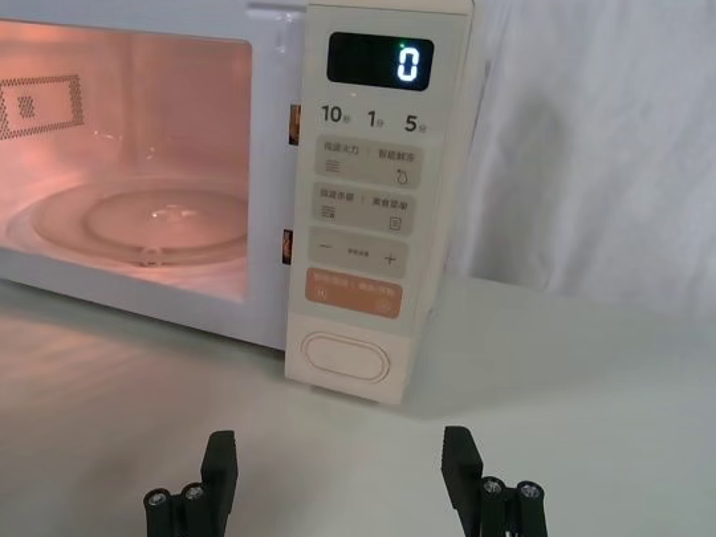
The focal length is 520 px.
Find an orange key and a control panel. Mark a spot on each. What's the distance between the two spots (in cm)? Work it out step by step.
Orange key: at (354, 289), depth ≈ 31.2 cm
Control panel: at (342, 357), depth ≈ 33.4 cm
Gap in the image plane ≈ 4.4 cm
Depth gap = 33.4 - 31.2 = 2.2 cm
Distance = sqrt(gap in the image plane^2 + depth gap^2) = sqrt(4.4^2 + 2.2^2) = 4.9 cm
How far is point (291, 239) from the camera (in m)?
0.317
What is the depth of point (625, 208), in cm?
56.1
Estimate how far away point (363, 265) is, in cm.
30.4
